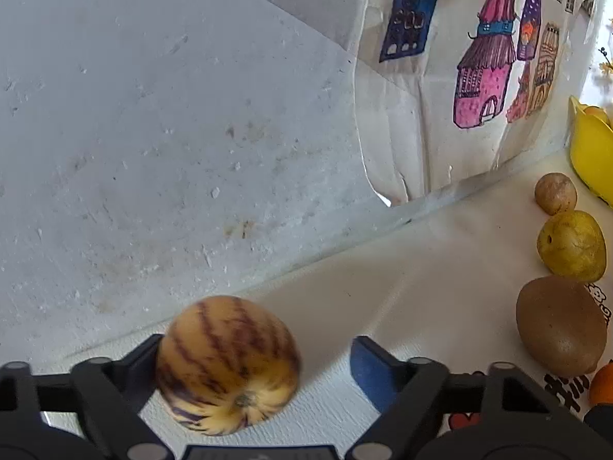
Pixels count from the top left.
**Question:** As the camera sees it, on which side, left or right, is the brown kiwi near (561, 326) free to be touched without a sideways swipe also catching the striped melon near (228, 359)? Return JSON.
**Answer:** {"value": "right"}

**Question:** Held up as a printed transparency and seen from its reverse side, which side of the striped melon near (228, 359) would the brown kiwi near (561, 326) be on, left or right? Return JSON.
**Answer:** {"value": "left"}

